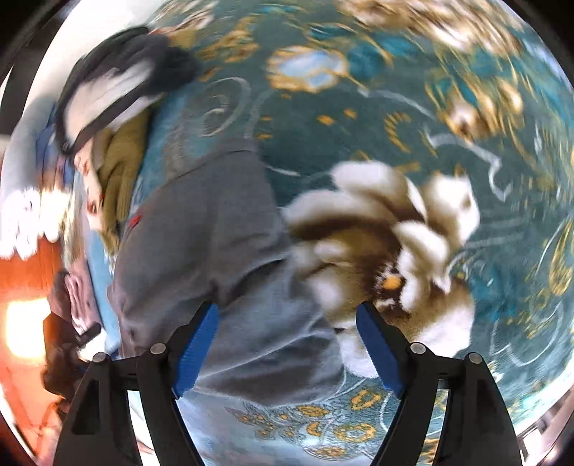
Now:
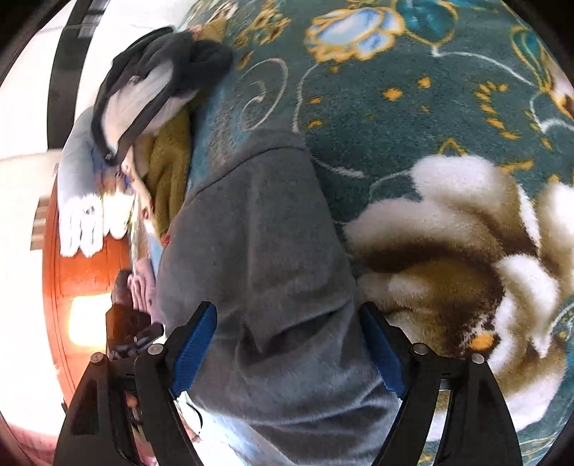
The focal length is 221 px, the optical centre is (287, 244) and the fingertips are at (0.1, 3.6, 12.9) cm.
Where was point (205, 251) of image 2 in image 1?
[174, 228]
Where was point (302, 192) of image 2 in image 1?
[256, 183]
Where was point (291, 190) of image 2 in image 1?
[248, 182]
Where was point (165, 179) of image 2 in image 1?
[117, 174]
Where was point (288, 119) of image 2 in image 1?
[240, 131]
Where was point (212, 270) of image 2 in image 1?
[180, 244]
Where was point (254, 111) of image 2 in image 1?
[212, 120]
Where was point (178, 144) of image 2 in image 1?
[134, 143]
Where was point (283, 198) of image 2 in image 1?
[242, 187]
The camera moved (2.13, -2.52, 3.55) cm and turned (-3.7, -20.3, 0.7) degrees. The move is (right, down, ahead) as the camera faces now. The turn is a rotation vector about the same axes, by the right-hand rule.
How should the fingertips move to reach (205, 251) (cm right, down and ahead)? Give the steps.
In image 1: (174, 228)
Lens distortion: too large to triangulate
Depth ≈ 13.7 cm
Right of the camera ≈ -5.4 cm
Down from the camera ≈ 0.4 cm
From the fingertips = (right, down, depth) − fingertips = (-5.4, 0.4, 13.7) − (0.1, 3.6, 12.9) = (-5.5, -3.2, 0.8) cm
Between the fingers? no
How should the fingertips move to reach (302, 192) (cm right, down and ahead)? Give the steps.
In image 1: (256, 183)
Lens distortion: too large to triangulate
Depth ≈ 11.0 cm
Right of the camera = (x − centre x) × depth / focal length = (302 − 287) × 11.0 / 221 = 0.7 cm
Down from the camera = (y − centre y) × depth / focal length = (192 − 244) × 11.0 / 221 = -2.6 cm
From the fingertips = (right, down, depth) − fingertips = (0.7, -2.6, 11.0) − (0.1, 3.6, 12.9) = (0.6, -6.2, -1.9) cm
Between the fingers? no
